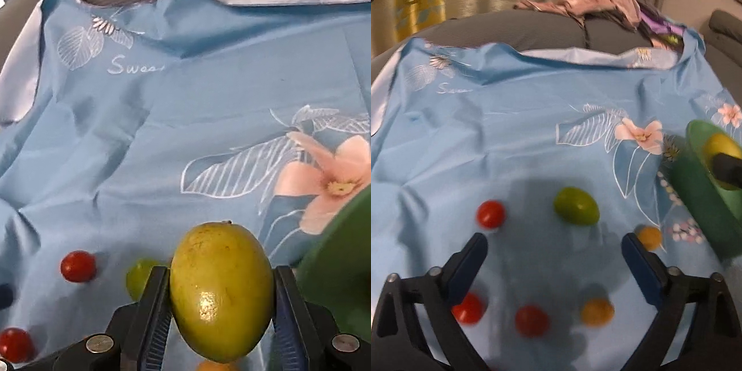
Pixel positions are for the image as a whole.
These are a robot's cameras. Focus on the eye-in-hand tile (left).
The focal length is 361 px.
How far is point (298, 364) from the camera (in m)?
0.074
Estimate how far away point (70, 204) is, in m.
0.313
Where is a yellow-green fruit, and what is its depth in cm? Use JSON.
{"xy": [221, 291], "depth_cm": 10.2}
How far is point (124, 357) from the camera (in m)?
0.075
